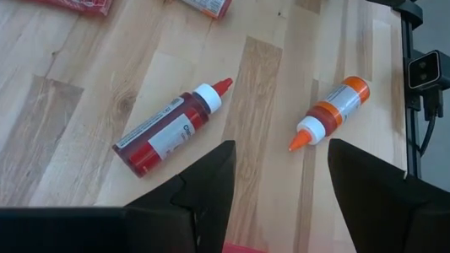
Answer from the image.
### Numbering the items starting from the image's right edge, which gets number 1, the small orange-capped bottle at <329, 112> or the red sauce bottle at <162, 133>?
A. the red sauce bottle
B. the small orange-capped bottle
B. the small orange-capped bottle

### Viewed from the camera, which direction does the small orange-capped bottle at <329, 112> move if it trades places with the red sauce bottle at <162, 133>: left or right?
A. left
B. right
A. left

